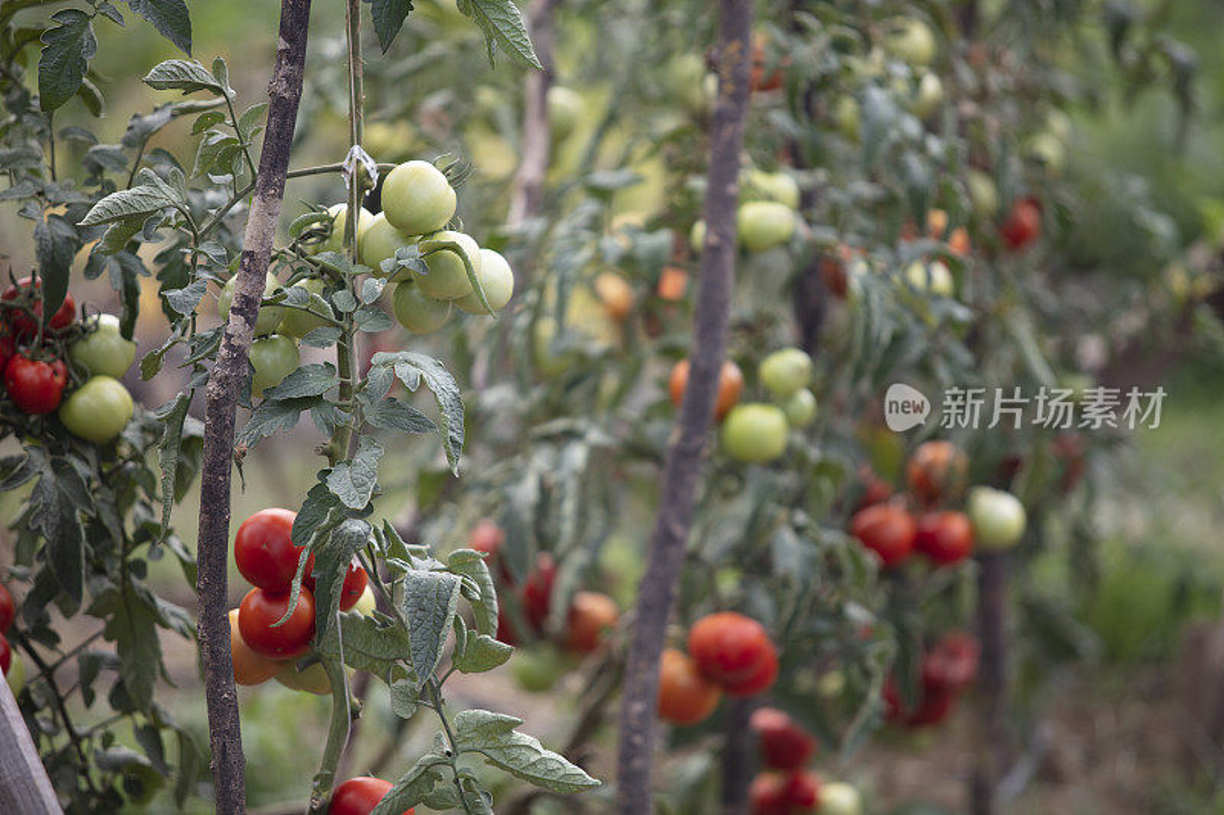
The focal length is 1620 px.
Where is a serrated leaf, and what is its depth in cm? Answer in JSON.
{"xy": [517, 751], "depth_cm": 114.6}
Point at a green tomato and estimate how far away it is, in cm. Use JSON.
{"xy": [418, 198], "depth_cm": 112.8}
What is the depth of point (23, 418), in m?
1.338
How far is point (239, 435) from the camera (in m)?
1.099
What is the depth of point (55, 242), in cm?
126.3
